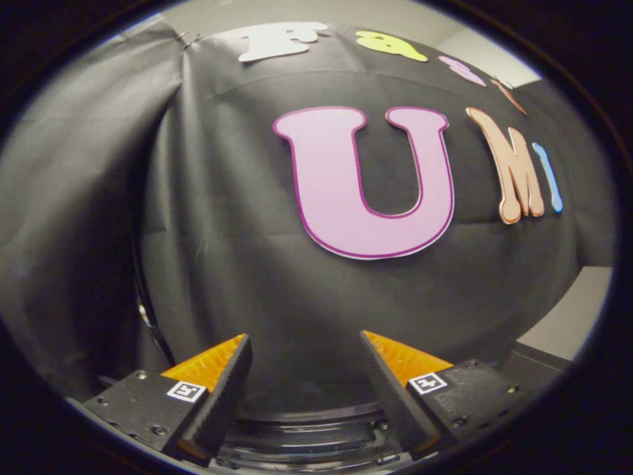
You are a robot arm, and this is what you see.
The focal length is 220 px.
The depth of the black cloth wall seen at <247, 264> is 12.0 inches.
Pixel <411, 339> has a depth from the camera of 12.7 inches.
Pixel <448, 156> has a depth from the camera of 12.1 inches.
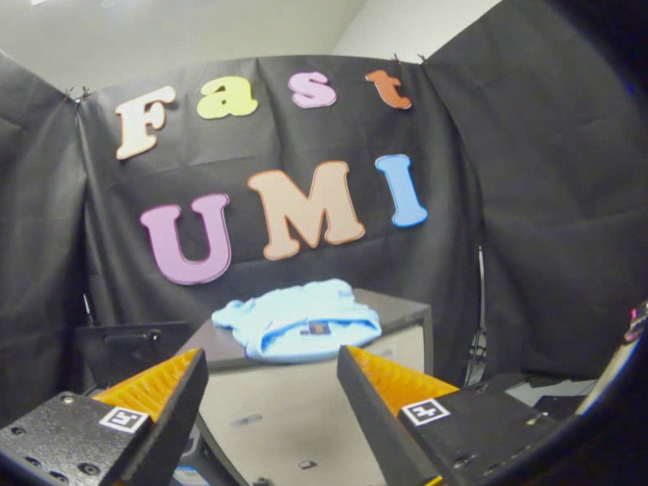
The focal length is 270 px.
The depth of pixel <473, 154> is 42.4 inches.
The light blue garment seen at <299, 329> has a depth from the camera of 13.6 inches.
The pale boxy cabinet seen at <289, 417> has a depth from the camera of 12.5 inches.
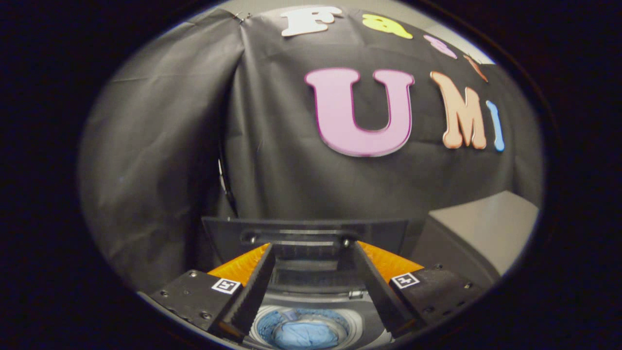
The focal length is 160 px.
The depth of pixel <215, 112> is 12.3 inches.
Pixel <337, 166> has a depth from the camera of 16.6 inches.
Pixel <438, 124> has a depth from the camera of 13.3 inches.
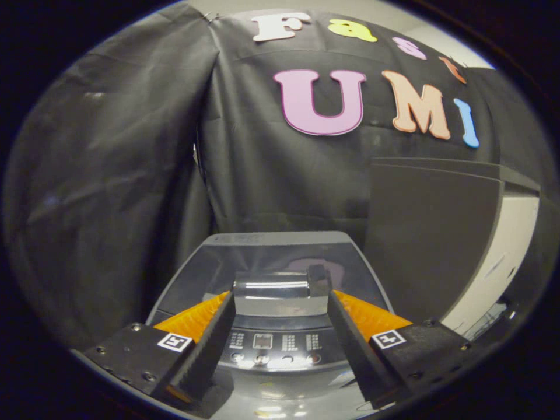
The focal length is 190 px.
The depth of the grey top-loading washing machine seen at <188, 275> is 13.5 inches.
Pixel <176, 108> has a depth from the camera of 14.7 inches.
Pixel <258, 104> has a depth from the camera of 21.3 inches.
